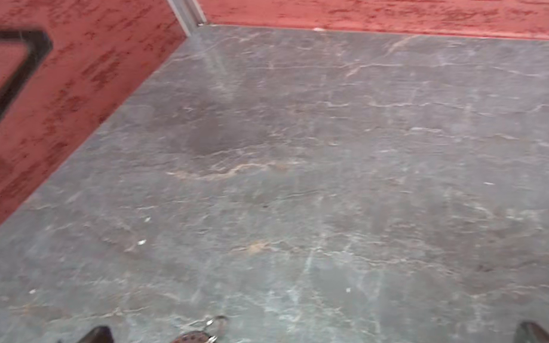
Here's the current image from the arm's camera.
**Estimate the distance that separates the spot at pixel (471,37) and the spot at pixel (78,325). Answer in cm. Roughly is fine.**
That's roughly 55 cm.

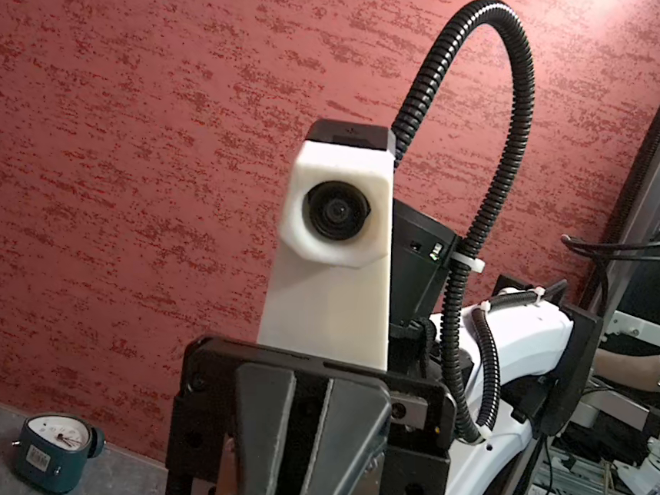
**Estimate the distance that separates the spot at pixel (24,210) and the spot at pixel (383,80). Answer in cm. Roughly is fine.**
That's roughly 54 cm.

